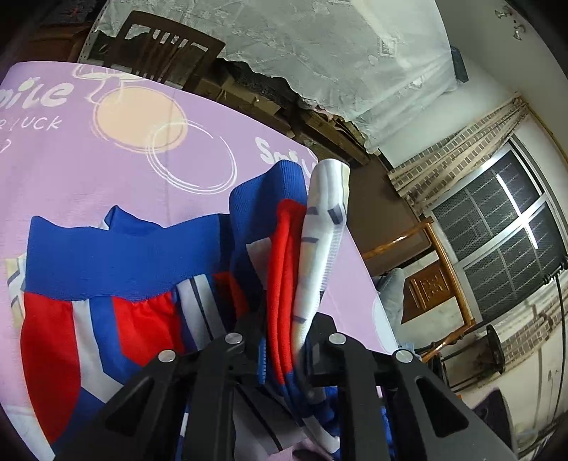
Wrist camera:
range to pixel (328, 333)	82 mm
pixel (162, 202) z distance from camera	193 mm
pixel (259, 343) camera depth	74 mm
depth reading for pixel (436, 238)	769 mm
